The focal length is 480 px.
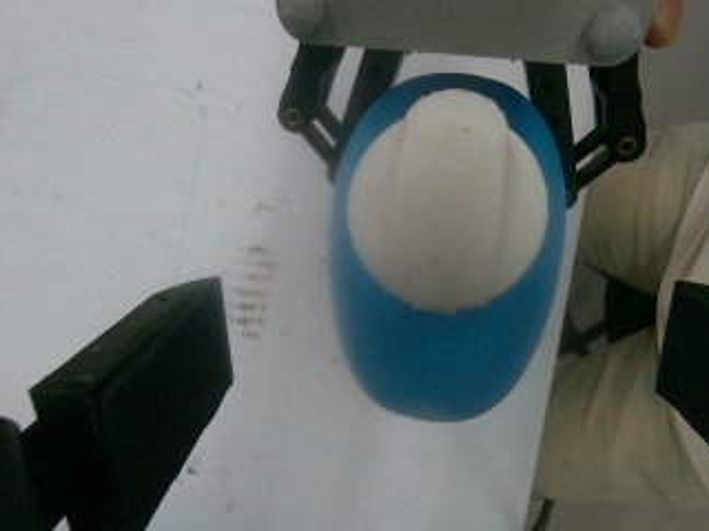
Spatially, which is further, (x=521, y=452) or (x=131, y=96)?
(x=131, y=96)

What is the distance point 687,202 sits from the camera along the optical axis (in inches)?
17.25

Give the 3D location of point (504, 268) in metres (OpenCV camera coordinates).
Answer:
(0.026, 0.001, 0.081)

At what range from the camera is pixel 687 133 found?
17.69 inches

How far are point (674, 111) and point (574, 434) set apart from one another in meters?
0.86

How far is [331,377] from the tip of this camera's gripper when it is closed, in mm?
274

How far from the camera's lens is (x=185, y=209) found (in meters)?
0.39

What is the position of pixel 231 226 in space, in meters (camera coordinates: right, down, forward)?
(-0.096, -0.030, 0.387)

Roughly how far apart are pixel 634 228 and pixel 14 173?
0.57m

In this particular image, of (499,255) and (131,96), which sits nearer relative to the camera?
(499,255)

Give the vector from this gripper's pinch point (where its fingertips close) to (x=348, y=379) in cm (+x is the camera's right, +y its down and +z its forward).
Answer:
(-2.3, 8.0, 25.8)

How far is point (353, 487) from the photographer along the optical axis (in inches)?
14.48

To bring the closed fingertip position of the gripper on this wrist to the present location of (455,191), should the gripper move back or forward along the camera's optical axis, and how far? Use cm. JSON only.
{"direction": "back", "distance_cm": 3.7}

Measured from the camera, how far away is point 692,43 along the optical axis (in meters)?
0.99

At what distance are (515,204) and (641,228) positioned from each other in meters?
0.47

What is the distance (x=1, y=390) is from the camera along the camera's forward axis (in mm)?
415

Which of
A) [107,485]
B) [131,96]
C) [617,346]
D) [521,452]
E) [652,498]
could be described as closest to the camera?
[107,485]

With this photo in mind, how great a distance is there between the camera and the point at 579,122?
347mm

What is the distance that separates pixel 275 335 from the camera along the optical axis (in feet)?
1.25

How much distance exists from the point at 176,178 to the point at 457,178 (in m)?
0.36

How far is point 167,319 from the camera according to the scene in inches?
3.23

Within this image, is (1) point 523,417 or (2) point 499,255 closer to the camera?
(2) point 499,255

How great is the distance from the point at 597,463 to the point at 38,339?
20.39 inches

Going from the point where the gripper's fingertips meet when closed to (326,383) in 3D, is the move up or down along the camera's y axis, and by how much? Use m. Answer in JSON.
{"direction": "down", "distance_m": 0.083}

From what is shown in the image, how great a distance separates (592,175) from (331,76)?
0.281 ft

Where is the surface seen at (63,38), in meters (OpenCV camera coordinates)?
(-0.239, -0.187, 0.415)

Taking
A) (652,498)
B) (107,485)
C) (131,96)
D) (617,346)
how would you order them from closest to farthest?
(107,485)
(131,96)
(652,498)
(617,346)
